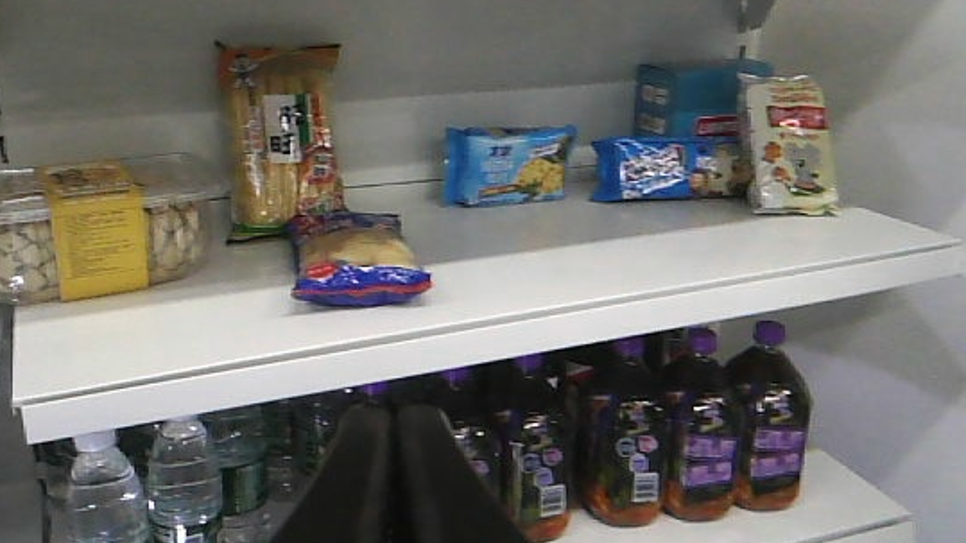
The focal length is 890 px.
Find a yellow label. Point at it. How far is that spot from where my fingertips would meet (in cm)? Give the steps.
Where the fingertips would meet: at (392, 473), depth ≈ 12.0 cm
Yellow label: at (99, 221), depth ≈ 73.3 cm
Ahead = object depth − fingertip depth = 73.3 − 12.0 = 61.3 cm
Right of the fingertips ≈ -24.0 cm
Down from the fingertips ≈ -5.5 cm
Distance = √(ahead² + right² + down²) = √(61.3² + (-24.0)² + (-5.5)²) = 66.1 cm
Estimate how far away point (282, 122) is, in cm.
90.7
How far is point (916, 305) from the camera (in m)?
1.04
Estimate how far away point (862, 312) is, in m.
1.10
